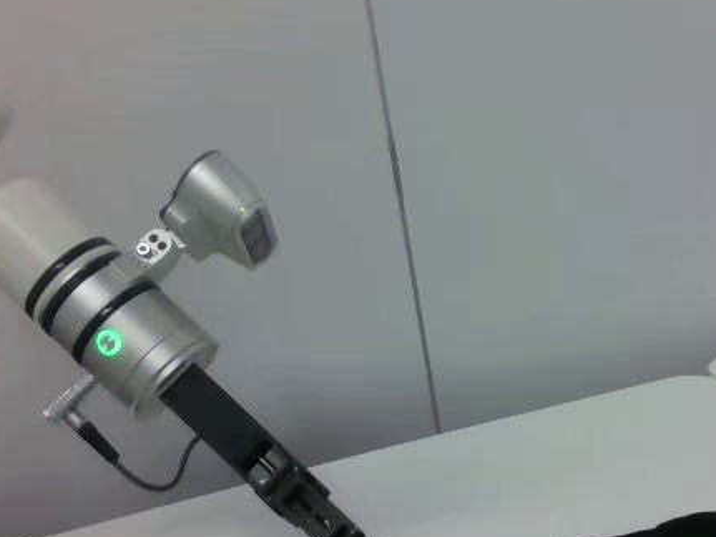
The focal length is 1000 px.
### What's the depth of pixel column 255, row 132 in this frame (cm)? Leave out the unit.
78.7

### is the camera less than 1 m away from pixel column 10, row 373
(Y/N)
Y

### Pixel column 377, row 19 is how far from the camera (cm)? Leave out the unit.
77.7

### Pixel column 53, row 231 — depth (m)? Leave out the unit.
0.534

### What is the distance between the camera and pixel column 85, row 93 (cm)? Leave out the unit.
76.5

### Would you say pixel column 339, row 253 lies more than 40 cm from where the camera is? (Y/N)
Y

